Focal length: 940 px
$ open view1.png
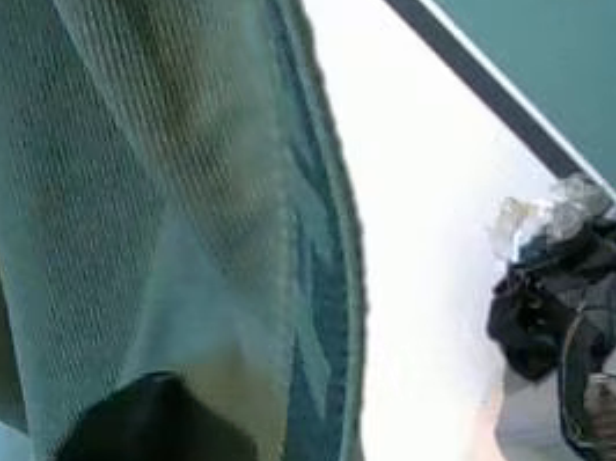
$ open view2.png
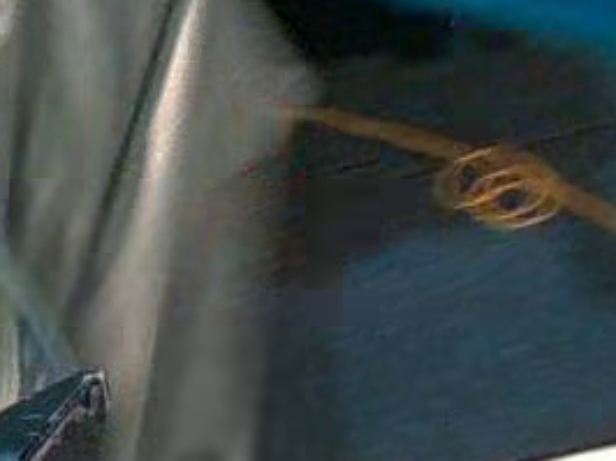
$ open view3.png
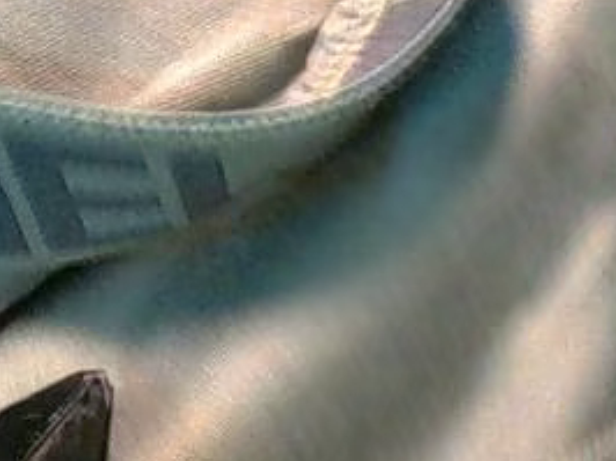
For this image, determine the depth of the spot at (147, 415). 11.1 centimeters
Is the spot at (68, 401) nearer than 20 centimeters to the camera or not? Yes
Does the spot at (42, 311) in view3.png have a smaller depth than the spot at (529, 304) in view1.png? Yes
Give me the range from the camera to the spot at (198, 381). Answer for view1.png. 10.9 centimeters
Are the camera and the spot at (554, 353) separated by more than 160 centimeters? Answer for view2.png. No
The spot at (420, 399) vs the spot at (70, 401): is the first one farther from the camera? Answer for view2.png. Yes
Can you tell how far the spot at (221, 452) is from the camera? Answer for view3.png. 11.0 centimeters
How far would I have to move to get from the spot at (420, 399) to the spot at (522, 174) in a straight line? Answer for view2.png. 32.5 centimeters
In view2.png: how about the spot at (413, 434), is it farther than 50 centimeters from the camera Yes
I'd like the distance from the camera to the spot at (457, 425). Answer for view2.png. 87.8 centimeters
